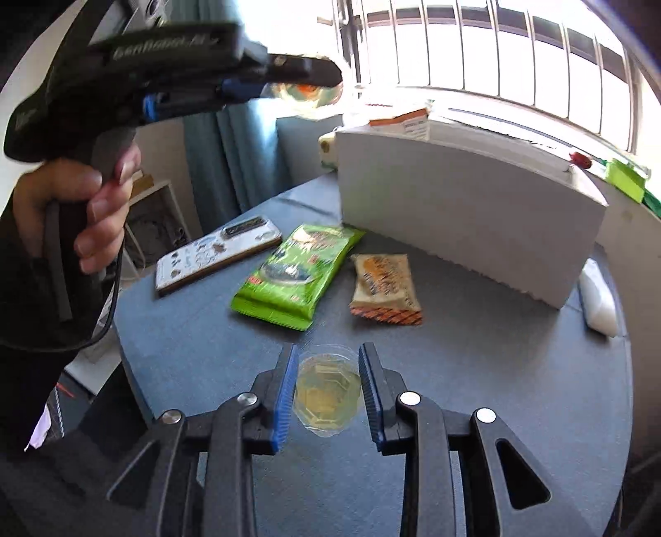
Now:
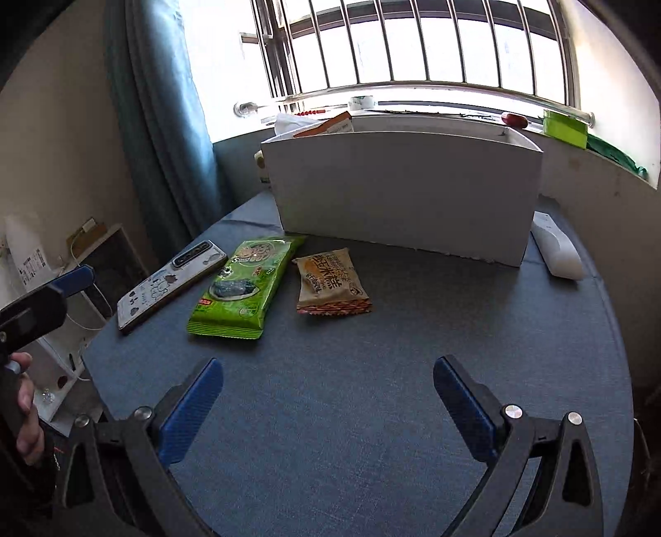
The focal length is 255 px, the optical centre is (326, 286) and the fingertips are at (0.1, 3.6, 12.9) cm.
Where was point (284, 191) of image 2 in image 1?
[350, 182]
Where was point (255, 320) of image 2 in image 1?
[306, 310]
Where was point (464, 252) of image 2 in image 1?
[514, 283]
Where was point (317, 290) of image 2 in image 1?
[373, 293]
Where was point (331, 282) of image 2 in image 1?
[388, 287]
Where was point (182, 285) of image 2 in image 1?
[230, 257]
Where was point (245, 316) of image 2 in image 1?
[296, 304]
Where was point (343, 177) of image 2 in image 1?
[413, 182]
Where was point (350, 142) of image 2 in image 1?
[423, 150]
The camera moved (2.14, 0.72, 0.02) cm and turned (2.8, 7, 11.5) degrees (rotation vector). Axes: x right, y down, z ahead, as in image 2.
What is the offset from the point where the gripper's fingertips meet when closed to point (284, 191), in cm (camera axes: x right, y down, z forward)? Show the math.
Match in image 1: (350, 182)
Lens distortion: too large to triangulate
Depth by eye ≈ 27.8 cm
Right of the camera ≈ -4.8 cm
Down from the camera ≈ -11.0 cm
Offset = (right, down, depth) − fingertips = (-4.8, -11.0, 27.8) − (0.1, 3.6, 12.9) = (-4.9, -14.6, 14.9) cm
Between the fingers? no
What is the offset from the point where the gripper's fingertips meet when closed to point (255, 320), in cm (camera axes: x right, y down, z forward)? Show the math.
Match in image 1: (306, 310)
Lens distortion: too large to triangulate
Depth by eye ≈ 19.3 cm
Right of the camera ≈ -5.5 cm
Down from the camera ≈ 2.7 cm
Offset = (right, down, depth) − fingertips = (-5.5, 2.7, 19.3) − (0.1, 3.6, 12.9) = (-5.6, -0.9, 6.4) cm
Between the fingers? no
